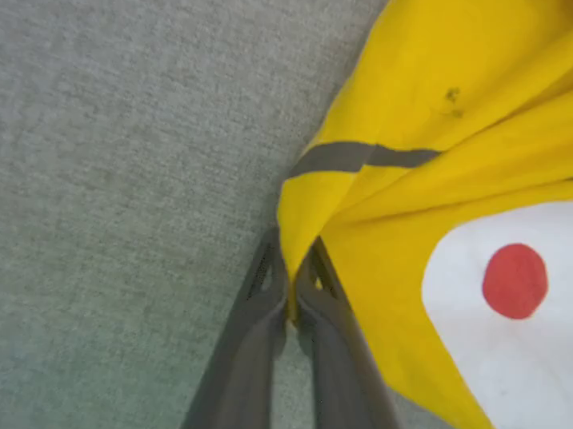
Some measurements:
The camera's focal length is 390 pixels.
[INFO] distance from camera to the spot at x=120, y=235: 9.1 cm
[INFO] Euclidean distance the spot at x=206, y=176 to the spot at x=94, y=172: 2.6 cm
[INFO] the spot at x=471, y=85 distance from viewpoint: 9.9 cm
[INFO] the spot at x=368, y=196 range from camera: 9.6 cm
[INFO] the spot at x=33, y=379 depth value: 9.2 cm
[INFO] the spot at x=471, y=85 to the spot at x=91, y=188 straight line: 9.7 cm
